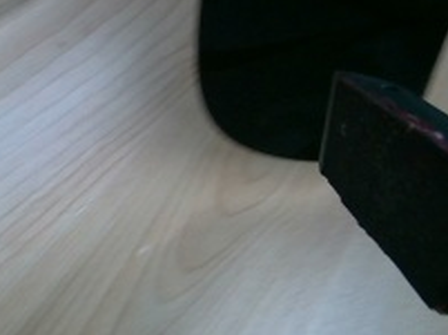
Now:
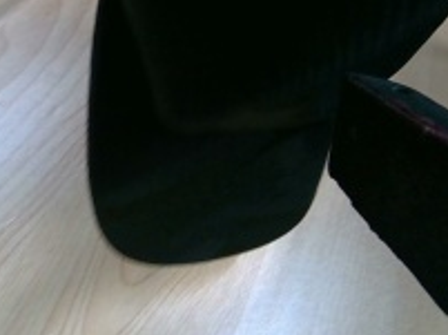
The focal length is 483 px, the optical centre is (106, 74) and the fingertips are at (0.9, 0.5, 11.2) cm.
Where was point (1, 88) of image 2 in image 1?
[105, 19]
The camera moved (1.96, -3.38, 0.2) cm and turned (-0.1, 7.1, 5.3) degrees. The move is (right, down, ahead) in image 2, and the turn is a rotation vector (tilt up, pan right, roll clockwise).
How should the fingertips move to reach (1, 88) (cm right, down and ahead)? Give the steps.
In image 1: (105, 19)
Lens distortion: small
With the camera's turn undone = (105, 19) rotated by (0.1, -7.1, -5.3) degrees = (40, 21)
Disparity in y = 21 − 88 = -67 px
Pixels from centre = 21 − 74 = -53 px
Depth = (focal length × move down − pixels from centre × move ahead) ÷ disparity = (483 × (-3.38) − (-53) × 0.2) ÷ (-67) = (-1632.54 − (-10.6)) ÷ (-67) = -1621.94 ÷ (-67) = 24.2 cm
Right of the camera = (x − centre x) × depth ÷ focal length = (1 − 106) × 24.2 ÷ 483 = -5.3 cm
Down from the camera = (y − centre y) × depth ÷ focal length = (88 − 74) × 24.2 ÷ 483 = 0.7 cm
From the fingertips = (right, down, depth) − fingertips = (-5.3, 0.7, 24.2) − (0.9, 0.5, 11.2) = (-6.2, 0.2, 13.0) cm
Between the fingers? no
